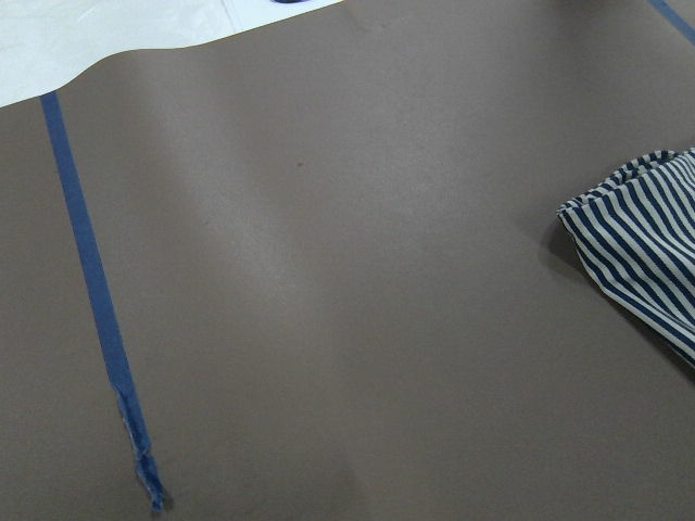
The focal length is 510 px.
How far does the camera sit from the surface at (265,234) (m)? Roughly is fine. 0.27 m
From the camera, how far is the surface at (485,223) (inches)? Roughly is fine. 11 in
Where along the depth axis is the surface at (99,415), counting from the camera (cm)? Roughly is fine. 23 cm
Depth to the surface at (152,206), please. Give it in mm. 274 mm
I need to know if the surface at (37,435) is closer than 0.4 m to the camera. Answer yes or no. yes
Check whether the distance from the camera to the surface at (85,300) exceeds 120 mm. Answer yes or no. yes
